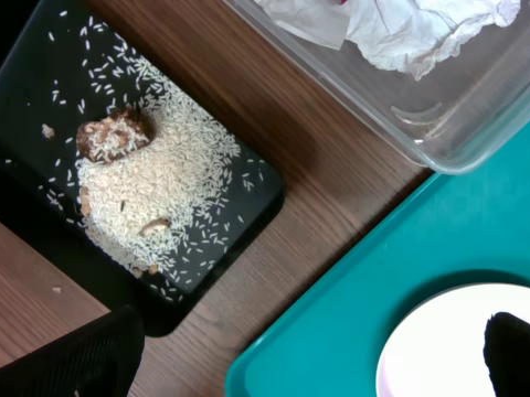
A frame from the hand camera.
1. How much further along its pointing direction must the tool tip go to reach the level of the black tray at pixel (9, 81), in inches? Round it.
10 inches.
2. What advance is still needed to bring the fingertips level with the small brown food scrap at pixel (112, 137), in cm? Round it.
21 centimeters.
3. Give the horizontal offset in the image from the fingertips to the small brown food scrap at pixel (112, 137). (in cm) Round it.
16 centimeters to the left.
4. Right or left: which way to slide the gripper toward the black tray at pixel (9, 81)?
Left.
